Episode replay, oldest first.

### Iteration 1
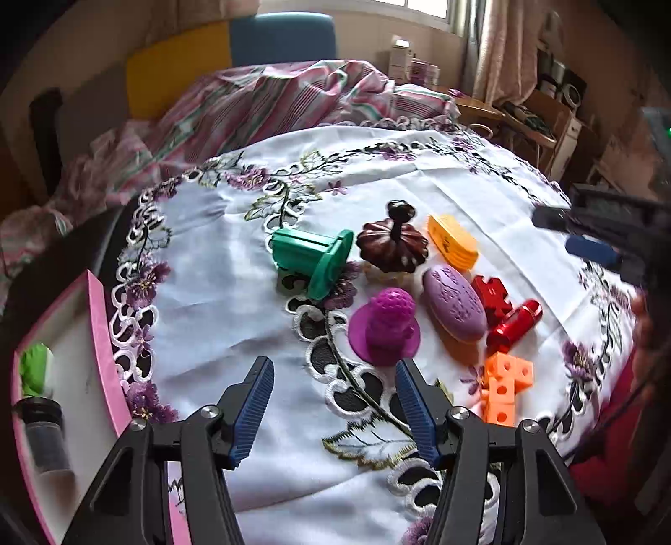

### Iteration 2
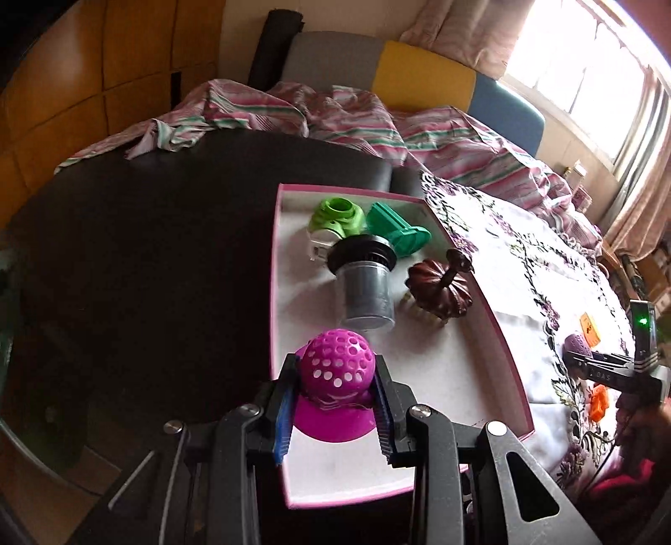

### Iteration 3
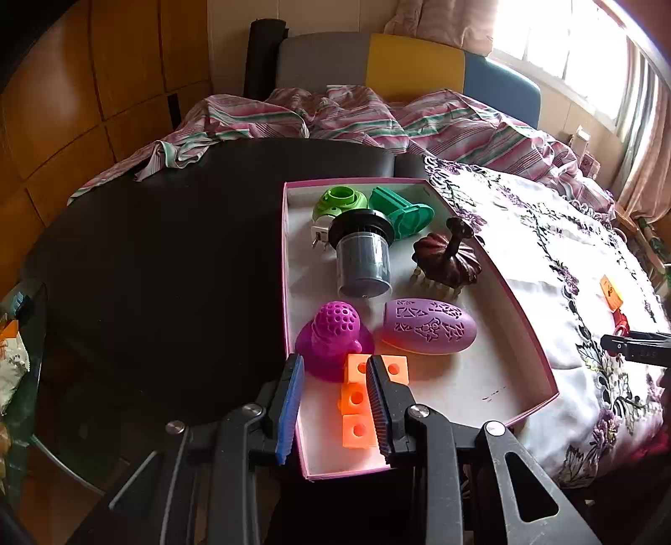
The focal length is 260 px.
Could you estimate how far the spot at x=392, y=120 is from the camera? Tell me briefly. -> Somewhere near 58.7 cm.
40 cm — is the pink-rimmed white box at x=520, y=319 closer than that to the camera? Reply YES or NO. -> YES
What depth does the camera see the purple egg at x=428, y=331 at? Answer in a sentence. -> The camera is 16.7 cm from the purple egg at x=428, y=331.
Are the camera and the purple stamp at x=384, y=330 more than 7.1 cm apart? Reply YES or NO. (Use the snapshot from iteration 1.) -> YES
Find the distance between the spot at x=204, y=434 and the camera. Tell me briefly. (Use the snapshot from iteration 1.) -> 6.2 cm or so.
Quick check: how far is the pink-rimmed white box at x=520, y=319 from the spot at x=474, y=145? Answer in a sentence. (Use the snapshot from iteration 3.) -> I get 62.4 cm.
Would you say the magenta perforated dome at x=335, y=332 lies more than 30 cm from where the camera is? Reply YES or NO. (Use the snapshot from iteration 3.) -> NO
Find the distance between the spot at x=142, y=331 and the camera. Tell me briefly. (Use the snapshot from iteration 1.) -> Depth: 18.0 cm.
